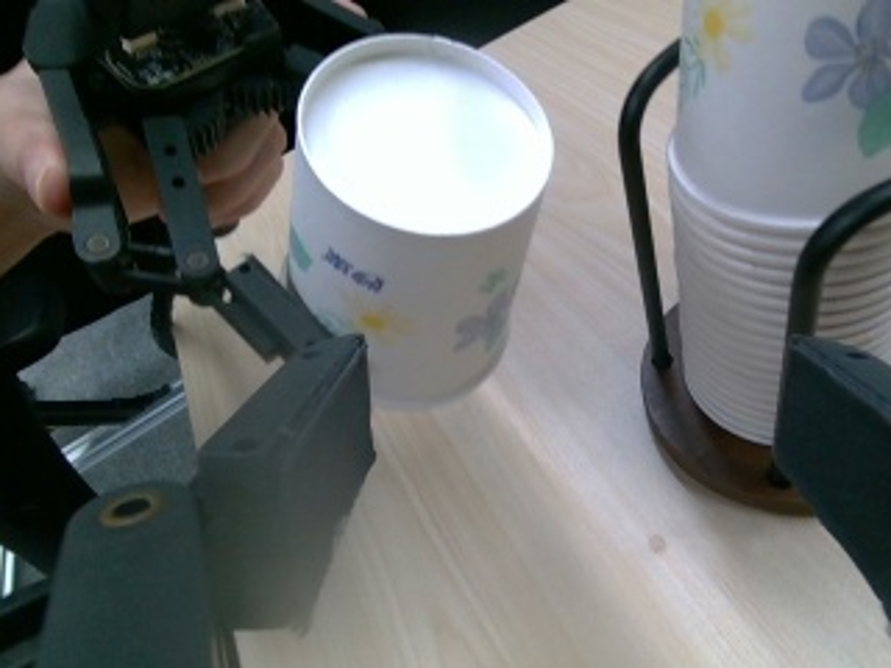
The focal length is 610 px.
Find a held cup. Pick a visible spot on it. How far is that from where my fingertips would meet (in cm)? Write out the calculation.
Where the fingertips would meet: pixel (567, 368), depth ≈ 11.2 cm
Held cup: pixel (419, 210), depth ≈ 11.7 cm
Ahead = object depth - fingertip depth = 11.7 - 11.2 = 0.5 cm
Right of the fingertips ≈ -2.8 cm
Down from the fingertips ≈ -3.0 cm
Straight-line distance = sqrt(ahead^2 + right^2 + down^2) = sqrt(0.5^2 + (-2.8)^2 + (-3.0)^2) = 4.1 cm
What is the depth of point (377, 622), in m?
0.220
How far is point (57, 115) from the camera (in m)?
0.150
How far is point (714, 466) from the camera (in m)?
0.212
